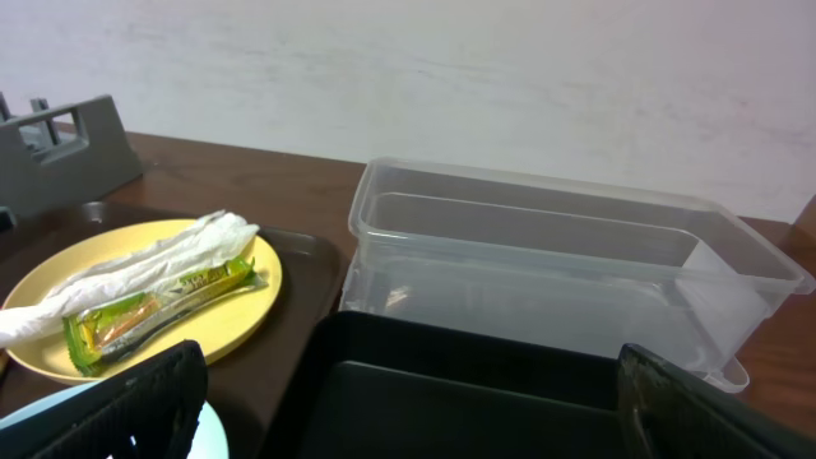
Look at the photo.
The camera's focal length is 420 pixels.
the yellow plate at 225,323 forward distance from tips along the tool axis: 18.2 cm
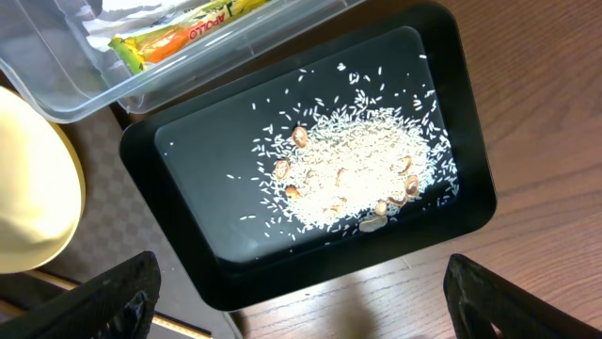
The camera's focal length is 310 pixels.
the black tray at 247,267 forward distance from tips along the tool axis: 17.1 cm
